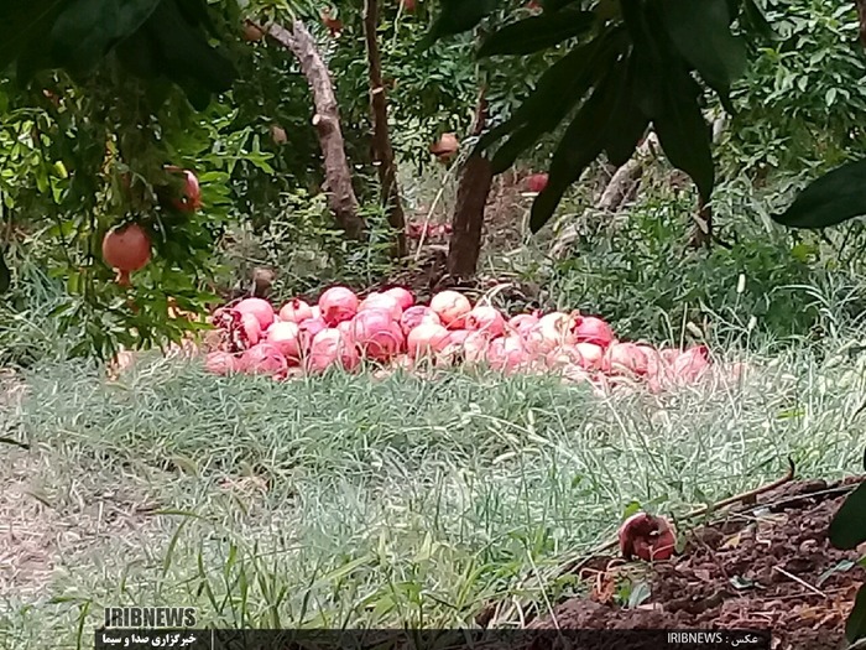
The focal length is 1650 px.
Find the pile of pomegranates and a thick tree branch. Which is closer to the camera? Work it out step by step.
Pile of pomegranates: pixel (436, 338), depth ≈ 387.5 cm
Thick tree branch: pixel (324, 124), depth ≈ 483.0 cm
Compare the depths: 387.5 < 483.0
Closer to the camera: pile of pomegranates
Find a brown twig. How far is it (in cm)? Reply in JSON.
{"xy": [688, 515], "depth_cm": 283.8}
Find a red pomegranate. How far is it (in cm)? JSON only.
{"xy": [126, 250], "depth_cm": 259.4}
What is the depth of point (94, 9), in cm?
152.6
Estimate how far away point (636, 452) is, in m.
3.075
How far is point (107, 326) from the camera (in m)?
2.824
